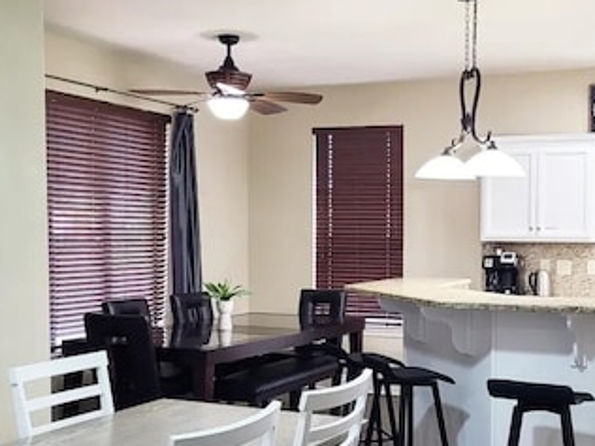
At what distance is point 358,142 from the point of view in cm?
741

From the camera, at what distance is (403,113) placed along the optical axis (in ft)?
23.7

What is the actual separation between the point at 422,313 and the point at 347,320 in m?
1.26

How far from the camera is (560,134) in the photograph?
6454 millimetres

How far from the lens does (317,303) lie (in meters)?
6.11

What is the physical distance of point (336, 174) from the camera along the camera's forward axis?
7.51 meters

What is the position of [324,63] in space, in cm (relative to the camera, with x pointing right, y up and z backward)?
(22, 123, -650)

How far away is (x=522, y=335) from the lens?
3820 mm

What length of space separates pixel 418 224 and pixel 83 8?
3.27 m

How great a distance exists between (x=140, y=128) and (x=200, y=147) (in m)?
0.81

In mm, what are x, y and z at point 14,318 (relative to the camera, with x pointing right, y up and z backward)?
(-1198, -416, -3652)

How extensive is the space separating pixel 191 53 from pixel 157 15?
1.12 metres

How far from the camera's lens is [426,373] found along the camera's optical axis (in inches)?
153

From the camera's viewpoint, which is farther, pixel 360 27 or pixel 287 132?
pixel 287 132

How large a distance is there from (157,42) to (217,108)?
109cm

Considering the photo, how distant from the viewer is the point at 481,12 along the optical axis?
16.0 ft

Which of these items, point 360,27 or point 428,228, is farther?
point 428,228

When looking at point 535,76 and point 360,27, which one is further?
point 535,76

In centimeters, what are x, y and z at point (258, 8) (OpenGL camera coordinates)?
(-21, 125, -502)

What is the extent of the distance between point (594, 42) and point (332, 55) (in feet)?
6.18

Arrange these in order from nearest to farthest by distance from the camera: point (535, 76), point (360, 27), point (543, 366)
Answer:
1. point (543, 366)
2. point (360, 27)
3. point (535, 76)

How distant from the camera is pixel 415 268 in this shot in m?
7.13

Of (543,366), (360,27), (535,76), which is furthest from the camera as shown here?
(535,76)
